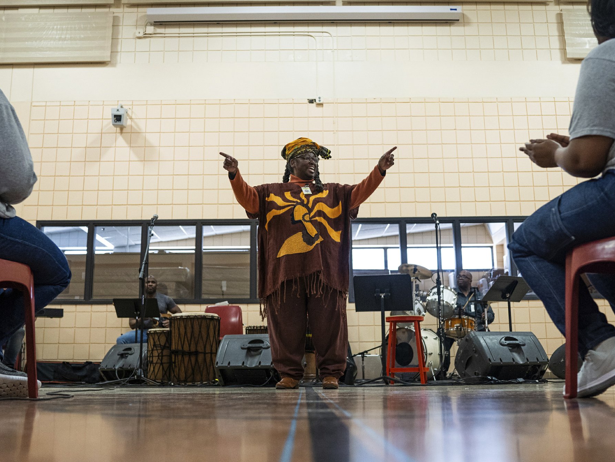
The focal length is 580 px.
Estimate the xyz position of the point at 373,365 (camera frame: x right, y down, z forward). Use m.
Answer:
(0.72, 1.45, 6.25)

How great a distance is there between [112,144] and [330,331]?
5463 millimetres

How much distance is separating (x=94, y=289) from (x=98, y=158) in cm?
171

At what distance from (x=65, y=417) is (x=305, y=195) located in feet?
7.53

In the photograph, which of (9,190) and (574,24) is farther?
(574,24)

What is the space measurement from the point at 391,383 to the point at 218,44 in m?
5.22

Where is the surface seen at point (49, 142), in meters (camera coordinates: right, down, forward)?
(-3.39, -1.15, 7.62)

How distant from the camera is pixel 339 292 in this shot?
10.3 ft

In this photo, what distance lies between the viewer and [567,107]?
7.75 m

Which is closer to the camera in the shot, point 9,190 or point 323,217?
point 9,190

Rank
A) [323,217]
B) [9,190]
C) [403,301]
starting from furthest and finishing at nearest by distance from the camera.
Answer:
[403,301], [323,217], [9,190]

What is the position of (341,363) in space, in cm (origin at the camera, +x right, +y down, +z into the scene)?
(18, 72, 316)

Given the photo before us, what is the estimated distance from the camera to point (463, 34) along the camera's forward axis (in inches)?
313

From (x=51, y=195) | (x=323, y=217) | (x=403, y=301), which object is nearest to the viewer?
(x=323, y=217)

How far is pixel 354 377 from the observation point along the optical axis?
4.96 meters

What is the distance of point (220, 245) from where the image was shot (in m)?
7.43

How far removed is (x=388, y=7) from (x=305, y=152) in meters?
5.20

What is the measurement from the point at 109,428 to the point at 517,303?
7.00 m

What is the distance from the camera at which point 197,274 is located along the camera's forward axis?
23.9ft

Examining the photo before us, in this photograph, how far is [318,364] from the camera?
3.20 metres

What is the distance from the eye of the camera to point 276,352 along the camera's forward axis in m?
3.13

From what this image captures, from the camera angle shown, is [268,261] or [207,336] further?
[207,336]

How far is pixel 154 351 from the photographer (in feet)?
17.9
